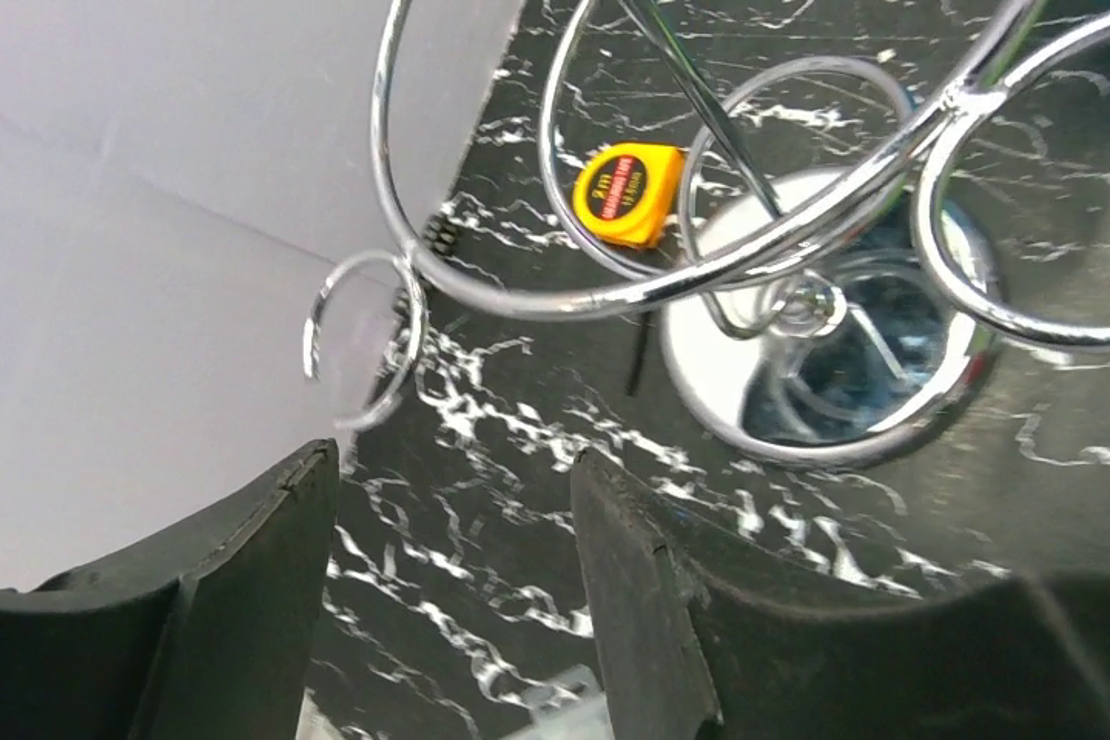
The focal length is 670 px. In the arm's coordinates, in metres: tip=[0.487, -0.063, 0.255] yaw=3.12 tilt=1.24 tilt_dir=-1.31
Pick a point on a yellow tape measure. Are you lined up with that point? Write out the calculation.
Yellow tape measure: pixel (628, 193)
Spot straight below the gripper: (750, 509)
Offset right in the image ≈ -0.043 m
Offset up in the image ≈ 0.177 m
Image right, in the arm's axes = (cos(yaw), sin(yaw)) = (cos(3.12), sin(3.12)) = (-1.000, 0.022)
Image up, in the arm's axes = (-sin(yaw), cos(yaw)) = (-0.022, -1.000)
Move = offset right * image right + offset up * image up = -0.043 * (-1.000, 0.022) + 0.177 * (-0.022, -1.000) = (0.039, -0.178) m
Target = tip + move = (0.487, -0.063) + (0.039, -0.178) = (0.526, -0.241) m
Length of the move = sqrt(0.039^2 + (-0.178)^2) = 0.182 m
Lined up (within 0.02 m)? 0.182 >= 0.02, so no
